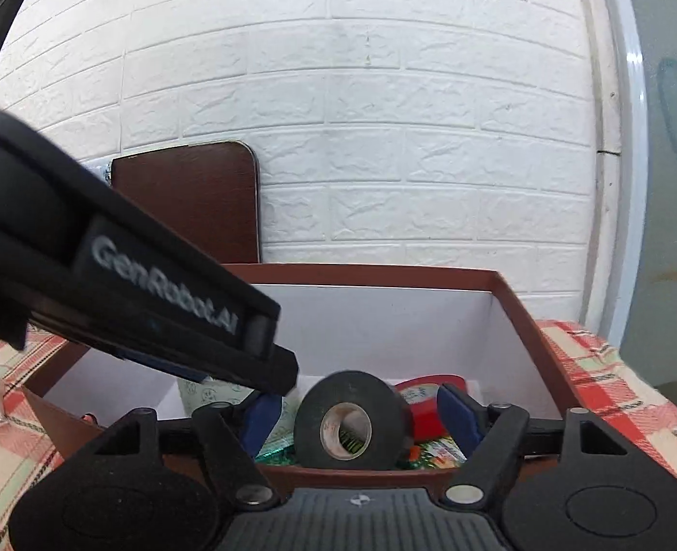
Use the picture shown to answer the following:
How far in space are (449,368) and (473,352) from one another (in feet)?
0.088

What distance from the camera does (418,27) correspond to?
38.1cm

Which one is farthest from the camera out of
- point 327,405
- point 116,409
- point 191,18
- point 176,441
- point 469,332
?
point 191,18

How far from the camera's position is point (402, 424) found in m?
0.174

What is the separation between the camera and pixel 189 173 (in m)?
0.414

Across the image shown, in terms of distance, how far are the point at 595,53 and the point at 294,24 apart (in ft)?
1.456

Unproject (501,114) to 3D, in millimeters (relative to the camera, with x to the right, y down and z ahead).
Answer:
(212, -219, 410)

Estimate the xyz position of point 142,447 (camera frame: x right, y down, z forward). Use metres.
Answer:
(-0.045, 0.037, 0.065)

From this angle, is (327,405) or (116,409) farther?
(116,409)

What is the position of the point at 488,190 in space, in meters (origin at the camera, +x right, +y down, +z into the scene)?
(0.196, -0.116, 0.439)

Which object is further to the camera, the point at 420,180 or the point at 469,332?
the point at 420,180

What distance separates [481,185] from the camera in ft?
1.436

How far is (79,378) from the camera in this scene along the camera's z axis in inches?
7.17

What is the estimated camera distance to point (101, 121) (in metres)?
0.410

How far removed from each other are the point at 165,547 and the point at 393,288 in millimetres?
257

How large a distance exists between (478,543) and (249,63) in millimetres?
497

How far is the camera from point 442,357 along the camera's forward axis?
29.4cm

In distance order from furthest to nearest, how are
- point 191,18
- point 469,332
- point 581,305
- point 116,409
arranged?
1. point 581,305
2. point 191,18
3. point 469,332
4. point 116,409

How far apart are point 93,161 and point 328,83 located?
1.159 feet

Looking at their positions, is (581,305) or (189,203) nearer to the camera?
(189,203)

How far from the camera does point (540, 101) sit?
402mm

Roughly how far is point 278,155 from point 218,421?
1.300 feet

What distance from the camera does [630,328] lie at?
461 mm
